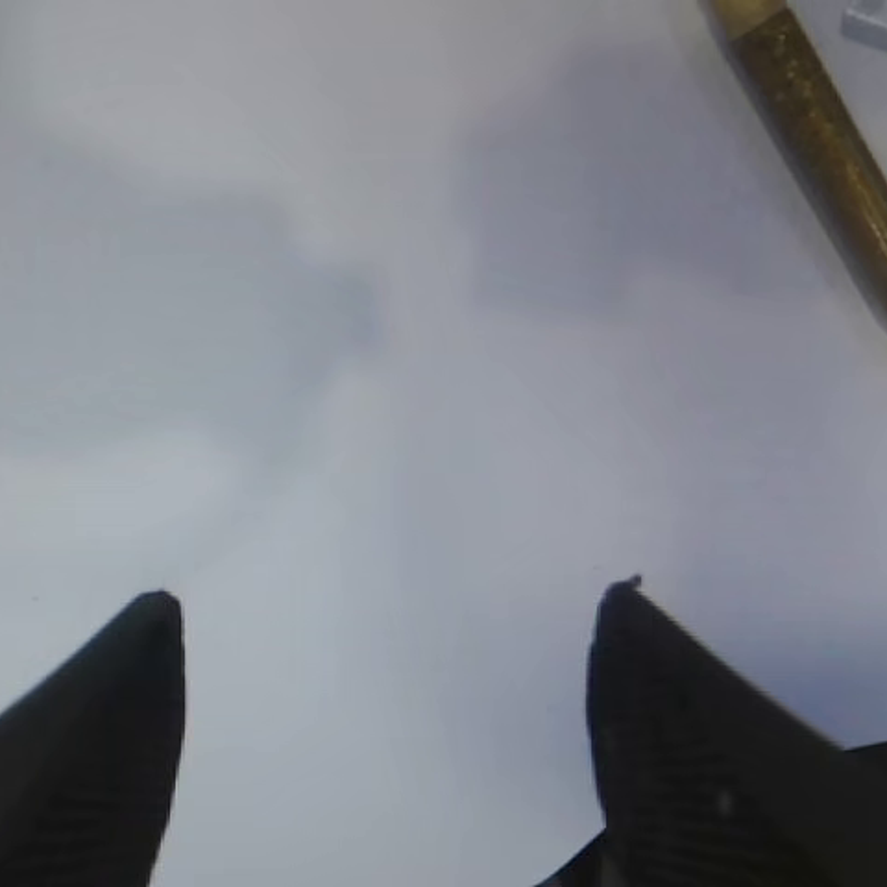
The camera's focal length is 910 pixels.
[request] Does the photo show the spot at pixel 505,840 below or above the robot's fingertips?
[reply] In the photo, the spot at pixel 505,840 is below the robot's fingertips.
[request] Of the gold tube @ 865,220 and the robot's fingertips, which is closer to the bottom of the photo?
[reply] The robot's fingertips are closer to the bottom edge than the gold tube @ 865,220.
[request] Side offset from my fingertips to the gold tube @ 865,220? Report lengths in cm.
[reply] Approximately 11.6 cm right.
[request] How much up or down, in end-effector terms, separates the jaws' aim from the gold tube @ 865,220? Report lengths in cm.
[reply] About 3.7 cm up.
